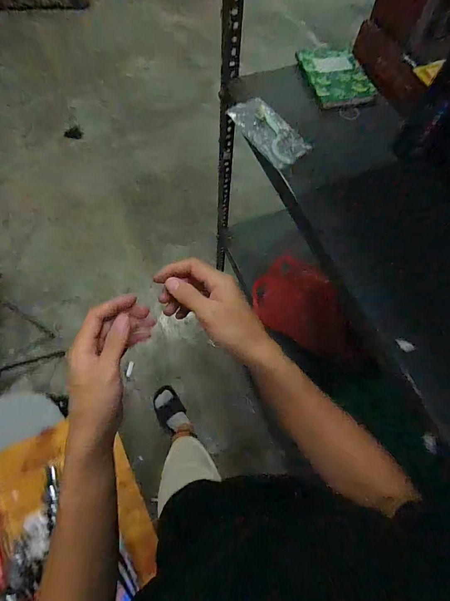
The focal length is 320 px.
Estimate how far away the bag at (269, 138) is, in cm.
52.2
